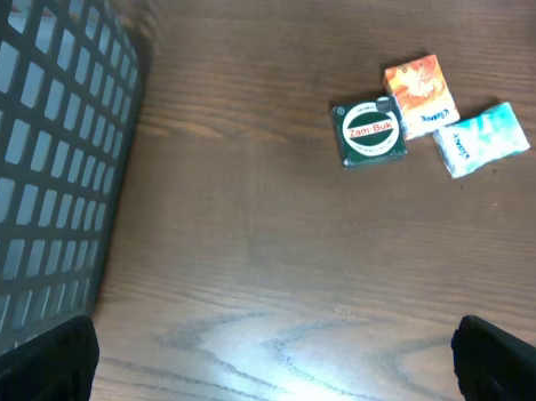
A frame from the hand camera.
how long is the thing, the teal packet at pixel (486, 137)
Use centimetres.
That's around 7.7 cm.
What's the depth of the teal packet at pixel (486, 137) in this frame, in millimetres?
Somewhere near 354 mm.
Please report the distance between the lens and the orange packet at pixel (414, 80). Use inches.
Close to 14.6 in.
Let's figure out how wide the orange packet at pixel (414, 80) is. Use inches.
It's about 2.0 in across.
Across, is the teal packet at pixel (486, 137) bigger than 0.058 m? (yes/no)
no
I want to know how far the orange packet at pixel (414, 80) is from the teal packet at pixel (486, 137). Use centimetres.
Close to 8.9 cm.
